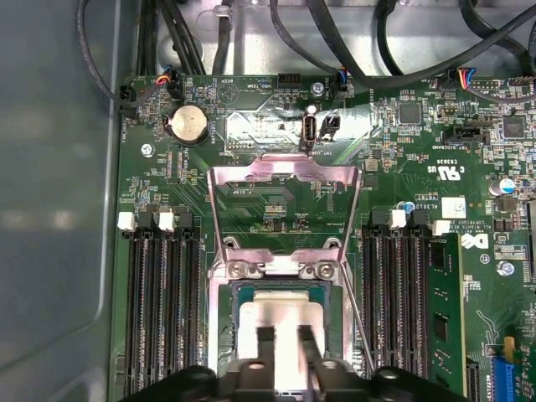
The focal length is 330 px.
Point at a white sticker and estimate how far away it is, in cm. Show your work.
Position in the image: (453, 205)
Opposite edges: (441, 207), (465, 207)
Size in the image = 465 - 441 = 24 px
Real size ≈ 1.3 cm
Distance from the camera = focal length × real size / size in the image = 330 × 1.3 / 24 = 17.9 cm
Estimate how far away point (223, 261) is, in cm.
17.6
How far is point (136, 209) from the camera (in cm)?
18.2
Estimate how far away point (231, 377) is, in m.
0.102
